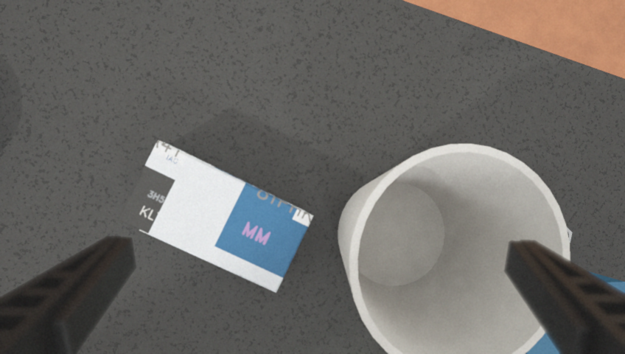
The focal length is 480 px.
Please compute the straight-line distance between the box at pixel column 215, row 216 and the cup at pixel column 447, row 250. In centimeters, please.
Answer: 12.0 cm
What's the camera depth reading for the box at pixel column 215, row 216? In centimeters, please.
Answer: 20.4 cm
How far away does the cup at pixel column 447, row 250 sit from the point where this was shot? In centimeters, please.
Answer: 24.5 cm
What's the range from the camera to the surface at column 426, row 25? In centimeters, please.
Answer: 25.2 cm
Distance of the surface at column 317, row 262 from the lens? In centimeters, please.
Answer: 24.4 cm
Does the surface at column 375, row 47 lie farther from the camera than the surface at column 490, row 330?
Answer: Yes
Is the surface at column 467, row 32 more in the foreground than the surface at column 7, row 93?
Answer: No
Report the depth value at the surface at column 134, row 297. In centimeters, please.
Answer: 23.0 cm
